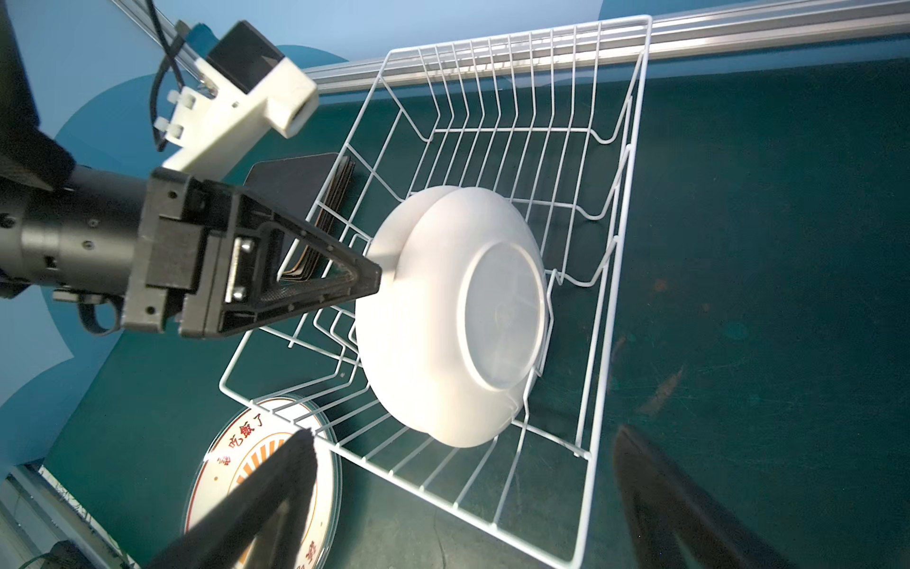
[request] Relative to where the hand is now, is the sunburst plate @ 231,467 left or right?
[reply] left
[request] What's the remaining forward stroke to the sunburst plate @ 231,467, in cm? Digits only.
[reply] 17.5
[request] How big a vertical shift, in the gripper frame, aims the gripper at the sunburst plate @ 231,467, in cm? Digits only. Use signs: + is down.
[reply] +28.9
